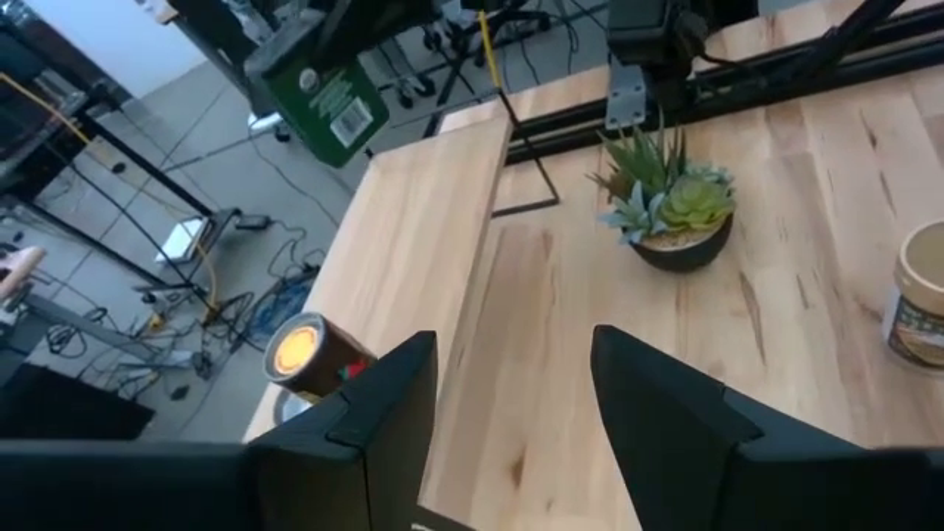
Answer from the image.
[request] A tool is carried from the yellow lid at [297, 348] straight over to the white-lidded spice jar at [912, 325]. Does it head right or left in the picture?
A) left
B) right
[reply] B) right
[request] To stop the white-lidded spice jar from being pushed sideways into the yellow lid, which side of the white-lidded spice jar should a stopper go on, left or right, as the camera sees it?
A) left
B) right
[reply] A) left
